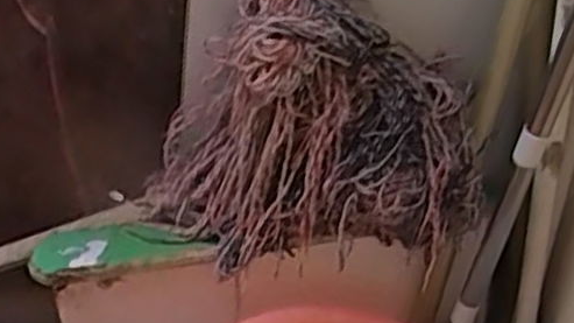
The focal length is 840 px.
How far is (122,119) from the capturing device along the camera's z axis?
1.01m

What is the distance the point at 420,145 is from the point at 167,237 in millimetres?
312

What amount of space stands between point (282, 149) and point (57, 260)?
0.964 ft

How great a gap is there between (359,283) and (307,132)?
0.863 feet

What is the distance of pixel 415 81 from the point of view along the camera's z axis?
80.7 cm

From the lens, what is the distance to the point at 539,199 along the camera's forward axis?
911 millimetres

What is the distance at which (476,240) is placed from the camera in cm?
92.1

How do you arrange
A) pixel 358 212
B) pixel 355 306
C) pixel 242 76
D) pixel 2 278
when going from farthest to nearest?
pixel 2 278 > pixel 355 306 > pixel 358 212 > pixel 242 76

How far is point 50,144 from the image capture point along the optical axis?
1.05 meters

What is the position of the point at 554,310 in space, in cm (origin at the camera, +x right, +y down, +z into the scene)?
(32.6, 18.2, 102.7)

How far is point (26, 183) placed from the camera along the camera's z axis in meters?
1.10

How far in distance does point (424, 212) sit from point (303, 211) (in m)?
0.12

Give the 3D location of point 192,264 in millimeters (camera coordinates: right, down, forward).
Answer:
(-104, 113, 935)

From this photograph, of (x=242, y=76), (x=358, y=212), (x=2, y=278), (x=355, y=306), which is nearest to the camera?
(x=242, y=76)

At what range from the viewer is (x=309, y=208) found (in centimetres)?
84.8

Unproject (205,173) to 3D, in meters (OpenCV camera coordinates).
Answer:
(-0.088, 0.013, 0.916)

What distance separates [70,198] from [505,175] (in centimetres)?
56.4

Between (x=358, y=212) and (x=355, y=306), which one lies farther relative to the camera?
(x=355, y=306)

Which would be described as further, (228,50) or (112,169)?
(112,169)

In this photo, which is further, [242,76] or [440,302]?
[440,302]

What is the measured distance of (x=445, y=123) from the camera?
0.86 meters

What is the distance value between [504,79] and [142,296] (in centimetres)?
47.0

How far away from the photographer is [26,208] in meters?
1.14
